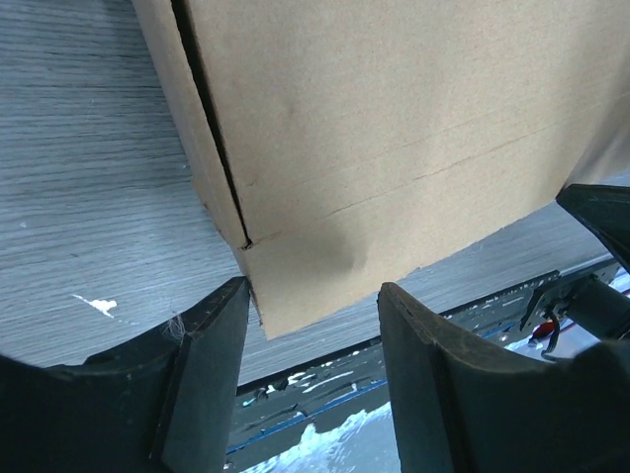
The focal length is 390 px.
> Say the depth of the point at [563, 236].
about 41.2 cm
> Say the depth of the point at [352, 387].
about 35.2 cm
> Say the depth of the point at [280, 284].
about 14.1 cm
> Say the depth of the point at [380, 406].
about 40.1 cm
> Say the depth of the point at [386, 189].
about 14.3 cm
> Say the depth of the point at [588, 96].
about 17.7 cm
